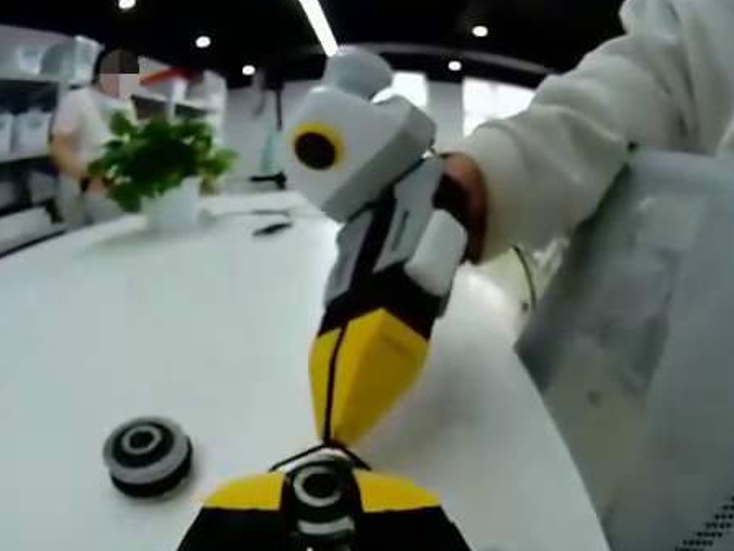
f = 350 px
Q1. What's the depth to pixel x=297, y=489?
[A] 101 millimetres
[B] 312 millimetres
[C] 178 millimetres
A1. A

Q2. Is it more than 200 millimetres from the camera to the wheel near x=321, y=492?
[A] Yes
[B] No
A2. B

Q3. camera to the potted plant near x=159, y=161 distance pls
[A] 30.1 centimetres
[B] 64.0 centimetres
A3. B

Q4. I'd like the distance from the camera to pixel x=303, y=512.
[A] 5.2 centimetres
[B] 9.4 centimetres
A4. B

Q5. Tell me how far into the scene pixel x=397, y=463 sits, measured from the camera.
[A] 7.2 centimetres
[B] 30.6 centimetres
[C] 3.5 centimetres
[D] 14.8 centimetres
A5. D

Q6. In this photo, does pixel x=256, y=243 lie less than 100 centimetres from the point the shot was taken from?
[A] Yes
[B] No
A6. A

